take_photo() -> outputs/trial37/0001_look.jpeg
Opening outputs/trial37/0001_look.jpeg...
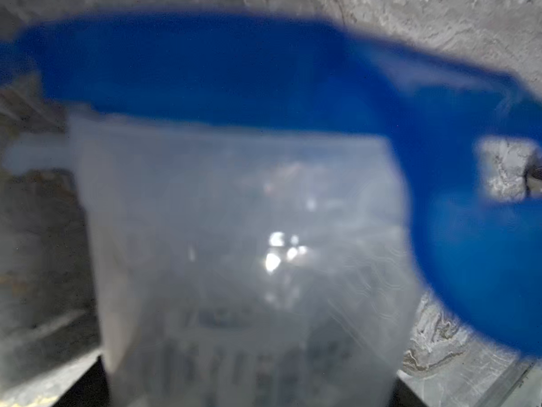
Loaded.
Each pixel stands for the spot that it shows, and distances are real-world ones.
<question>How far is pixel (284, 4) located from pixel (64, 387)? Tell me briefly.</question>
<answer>Straight line: 15.5 centimeters.</answer>
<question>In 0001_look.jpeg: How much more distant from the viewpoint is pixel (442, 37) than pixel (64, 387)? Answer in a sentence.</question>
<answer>The gap is 8.4 centimeters.</answer>
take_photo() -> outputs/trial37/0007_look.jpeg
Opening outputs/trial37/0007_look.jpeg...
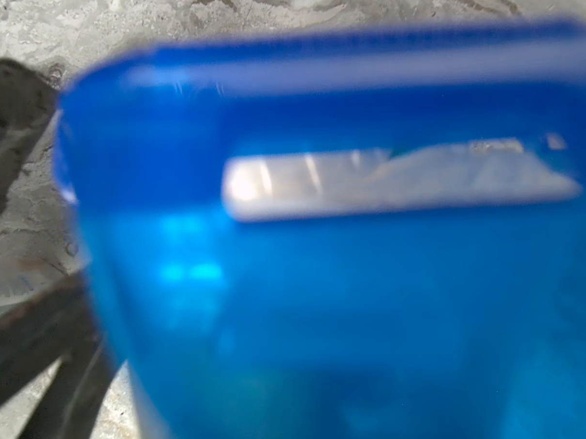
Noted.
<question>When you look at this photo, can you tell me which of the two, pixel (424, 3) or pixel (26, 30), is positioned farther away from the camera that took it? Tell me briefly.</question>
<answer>Pixel (26, 30), I'd say.</answer>
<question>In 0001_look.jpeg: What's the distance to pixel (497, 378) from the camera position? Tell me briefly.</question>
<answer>Somewhere near 34.6 centimeters.</answer>
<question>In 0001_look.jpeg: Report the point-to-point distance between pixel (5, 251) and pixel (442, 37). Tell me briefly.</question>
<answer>Around 22.7 centimeters.</answer>
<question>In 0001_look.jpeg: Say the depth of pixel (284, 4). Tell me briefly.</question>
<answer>About 12.0 centimeters from the camera.</answer>
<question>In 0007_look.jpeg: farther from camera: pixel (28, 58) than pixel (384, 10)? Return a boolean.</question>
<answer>True</answer>
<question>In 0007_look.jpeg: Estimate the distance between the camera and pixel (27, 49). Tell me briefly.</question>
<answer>Somewhere near 31.3 centimeters.</answer>
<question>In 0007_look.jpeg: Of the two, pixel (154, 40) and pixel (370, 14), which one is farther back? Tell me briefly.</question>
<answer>Pixel (154, 40).</answer>
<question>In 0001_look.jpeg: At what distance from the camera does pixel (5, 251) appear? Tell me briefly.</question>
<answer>About 8.2 centimeters from the camera.</answer>
